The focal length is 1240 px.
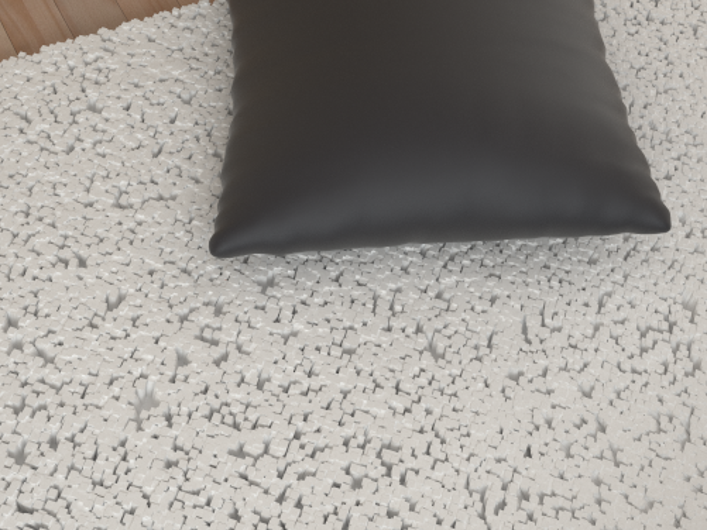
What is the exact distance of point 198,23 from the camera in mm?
1853

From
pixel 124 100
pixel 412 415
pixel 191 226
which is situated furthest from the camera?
pixel 124 100

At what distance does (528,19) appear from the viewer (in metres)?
1.66

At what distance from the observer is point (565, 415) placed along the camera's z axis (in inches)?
60.0

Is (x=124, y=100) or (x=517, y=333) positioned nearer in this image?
(x=517, y=333)

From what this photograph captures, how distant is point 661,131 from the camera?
181cm

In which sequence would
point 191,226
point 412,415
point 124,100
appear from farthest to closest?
point 124,100 → point 191,226 → point 412,415

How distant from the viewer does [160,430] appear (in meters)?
1.47

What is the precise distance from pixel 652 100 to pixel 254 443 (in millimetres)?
803

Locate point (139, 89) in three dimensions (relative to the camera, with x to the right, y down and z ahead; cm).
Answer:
(-30, -25, 176)

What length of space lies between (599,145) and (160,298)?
58 cm

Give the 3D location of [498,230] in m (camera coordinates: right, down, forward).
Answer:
(0.18, -0.04, 1.57)

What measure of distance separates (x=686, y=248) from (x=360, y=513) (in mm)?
582

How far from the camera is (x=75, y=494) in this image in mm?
1417

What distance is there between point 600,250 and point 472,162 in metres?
0.25

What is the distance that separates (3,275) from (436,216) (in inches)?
20.9

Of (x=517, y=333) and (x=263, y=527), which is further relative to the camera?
(x=517, y=333)

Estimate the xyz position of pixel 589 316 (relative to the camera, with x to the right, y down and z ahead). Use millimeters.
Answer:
(299, 65, 1602)

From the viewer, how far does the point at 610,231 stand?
158 centimetres

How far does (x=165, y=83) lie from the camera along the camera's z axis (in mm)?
1773

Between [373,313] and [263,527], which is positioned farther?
[373,313]

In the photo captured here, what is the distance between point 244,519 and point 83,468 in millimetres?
185

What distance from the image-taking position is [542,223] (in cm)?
156
